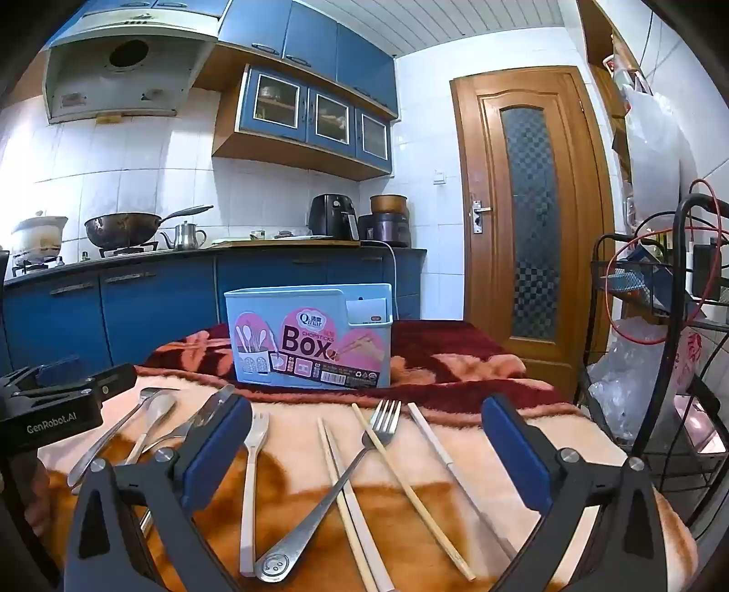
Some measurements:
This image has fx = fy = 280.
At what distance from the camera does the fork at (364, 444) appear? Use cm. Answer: Its depth is about 19.6 centimeters.
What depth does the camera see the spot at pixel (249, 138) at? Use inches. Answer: Approximately 38.8 inches.
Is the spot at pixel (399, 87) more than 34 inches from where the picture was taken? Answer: Yes.
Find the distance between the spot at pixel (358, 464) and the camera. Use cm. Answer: It's roughly 17.4 centimeters from the lens.
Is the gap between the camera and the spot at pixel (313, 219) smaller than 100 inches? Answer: Yes.
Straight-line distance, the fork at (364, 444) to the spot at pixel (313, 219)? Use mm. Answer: My estimate is 1380 millimeters.
